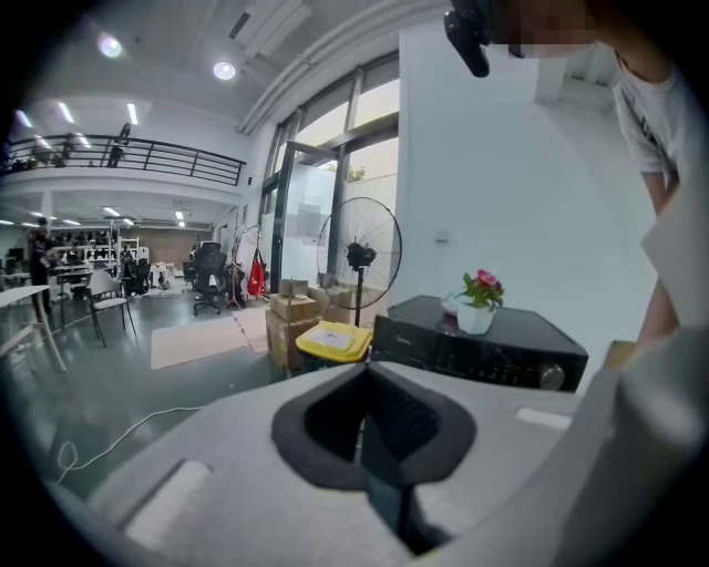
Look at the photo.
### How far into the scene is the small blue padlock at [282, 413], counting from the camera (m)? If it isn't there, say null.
null

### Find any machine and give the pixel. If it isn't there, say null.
[487, 343]

